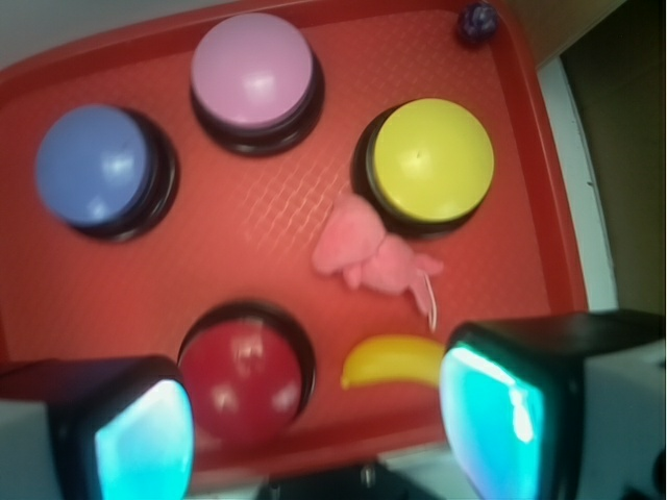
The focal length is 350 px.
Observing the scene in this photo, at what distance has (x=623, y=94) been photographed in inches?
7.67

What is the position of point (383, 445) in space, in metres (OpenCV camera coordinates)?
(0.040, 0.115, 0.203)

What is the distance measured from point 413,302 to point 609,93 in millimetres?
191

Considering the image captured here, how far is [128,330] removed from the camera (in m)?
0.214

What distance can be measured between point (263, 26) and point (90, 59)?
121 mm

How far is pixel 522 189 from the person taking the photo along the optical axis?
0.735 feet

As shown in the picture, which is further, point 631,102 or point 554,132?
point 554,132

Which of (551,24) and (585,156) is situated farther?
(585,156)

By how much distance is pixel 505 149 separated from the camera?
0.738ft

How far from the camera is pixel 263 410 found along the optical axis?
183 mm

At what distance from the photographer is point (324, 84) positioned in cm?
21.8

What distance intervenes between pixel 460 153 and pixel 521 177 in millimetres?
69

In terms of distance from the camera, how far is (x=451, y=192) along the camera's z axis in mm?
187

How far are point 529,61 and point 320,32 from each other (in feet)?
0.458

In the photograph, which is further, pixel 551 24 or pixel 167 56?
pixel 167 56

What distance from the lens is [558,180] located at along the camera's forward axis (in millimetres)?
209

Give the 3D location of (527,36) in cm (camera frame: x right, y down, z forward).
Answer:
(14.0, -14.5, 21.2)

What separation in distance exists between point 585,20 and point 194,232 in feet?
0.846

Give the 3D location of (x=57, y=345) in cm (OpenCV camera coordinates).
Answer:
(-16.9, 5.9, 21.3)

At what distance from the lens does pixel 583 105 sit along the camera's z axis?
0.229 meters
